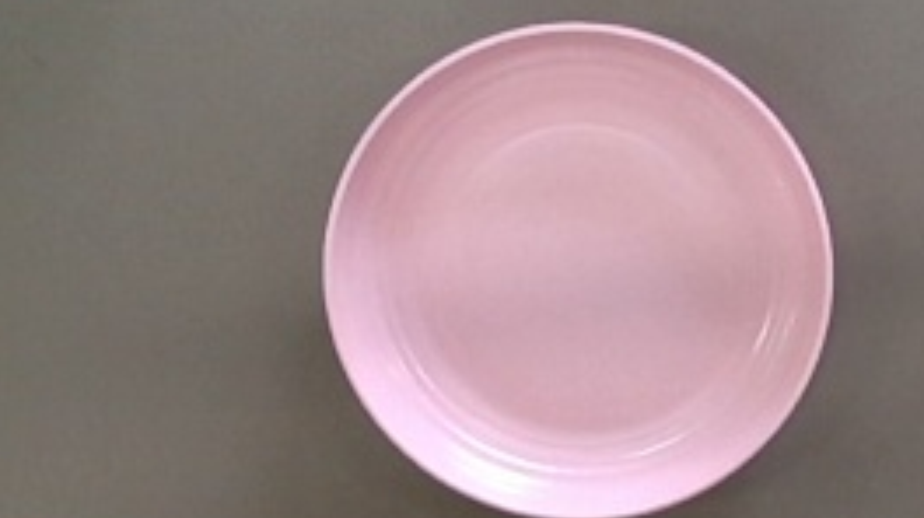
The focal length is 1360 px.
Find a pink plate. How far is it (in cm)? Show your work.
Pixel: (579, 239)
Opposite edges: (327, 273), (831, 273)
Size in the image = 831 - 327 = 504 px
Real size ≈ 19.7 cm
Depth = focal length · real size / size in the image = 1360 · 19.7 / 504 = 53.2 cm
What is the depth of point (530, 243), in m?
0.549
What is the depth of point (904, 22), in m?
0.528
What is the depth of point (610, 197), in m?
0.544
